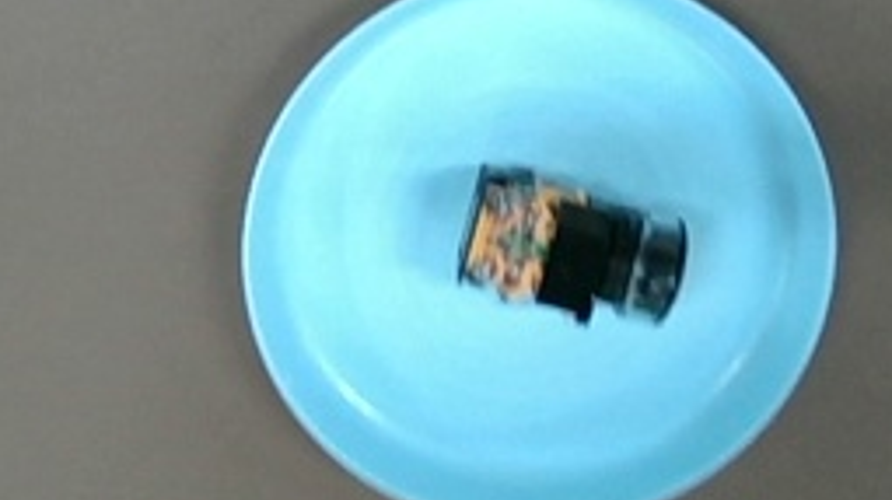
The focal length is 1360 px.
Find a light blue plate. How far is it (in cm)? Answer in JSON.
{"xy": [491, 414], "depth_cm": 45.4}
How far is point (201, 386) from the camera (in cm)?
45.0
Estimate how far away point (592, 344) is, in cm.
44.7
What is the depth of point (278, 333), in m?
0.432
